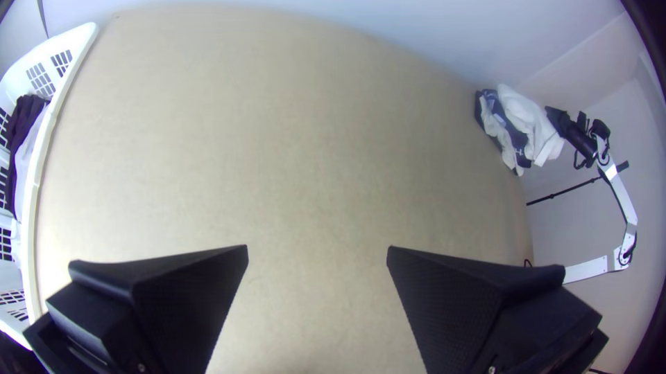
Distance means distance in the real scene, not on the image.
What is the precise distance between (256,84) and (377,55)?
0.304m

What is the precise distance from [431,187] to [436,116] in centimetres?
19.6

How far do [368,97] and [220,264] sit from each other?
39.2cm

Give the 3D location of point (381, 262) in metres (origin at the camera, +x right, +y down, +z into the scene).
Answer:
(0.089, 0.097, 0.309)

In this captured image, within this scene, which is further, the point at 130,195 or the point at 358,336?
the point at 358,336

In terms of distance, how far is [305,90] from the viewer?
0.345 meters

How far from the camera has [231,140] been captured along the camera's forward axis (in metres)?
0.278

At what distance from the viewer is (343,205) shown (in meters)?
0.312

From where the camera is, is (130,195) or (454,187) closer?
(130,195)

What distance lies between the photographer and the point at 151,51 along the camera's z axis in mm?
263

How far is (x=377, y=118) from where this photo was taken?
0.388m

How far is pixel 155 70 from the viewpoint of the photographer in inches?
10.20

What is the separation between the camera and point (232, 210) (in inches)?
10.07

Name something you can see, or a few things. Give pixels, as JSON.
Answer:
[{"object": "pale cloth", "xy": [25, 161]}, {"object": "dark cloth", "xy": [26, 125]}]

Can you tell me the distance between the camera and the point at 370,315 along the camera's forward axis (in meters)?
0.280

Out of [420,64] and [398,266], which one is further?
[420,64]

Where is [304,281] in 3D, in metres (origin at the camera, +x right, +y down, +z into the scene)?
(-0.014, 0.104, 0.263)
